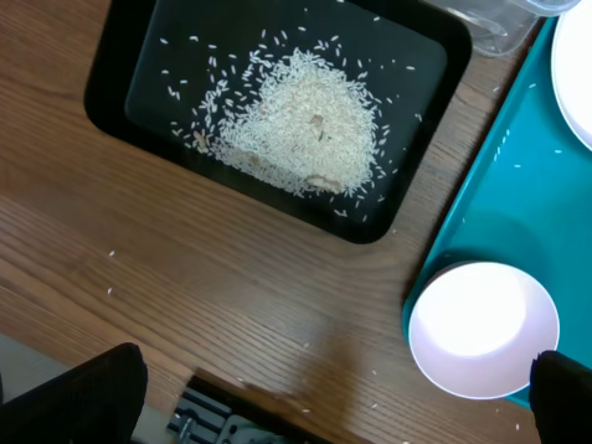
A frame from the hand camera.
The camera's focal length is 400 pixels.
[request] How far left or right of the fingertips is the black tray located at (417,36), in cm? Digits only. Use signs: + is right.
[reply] +6.3
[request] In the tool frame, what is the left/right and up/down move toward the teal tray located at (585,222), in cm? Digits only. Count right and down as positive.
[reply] [+21.2, +7.9]
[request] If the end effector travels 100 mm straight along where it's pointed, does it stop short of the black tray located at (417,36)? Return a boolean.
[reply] True
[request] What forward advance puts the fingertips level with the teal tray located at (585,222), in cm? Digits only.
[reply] 24.2
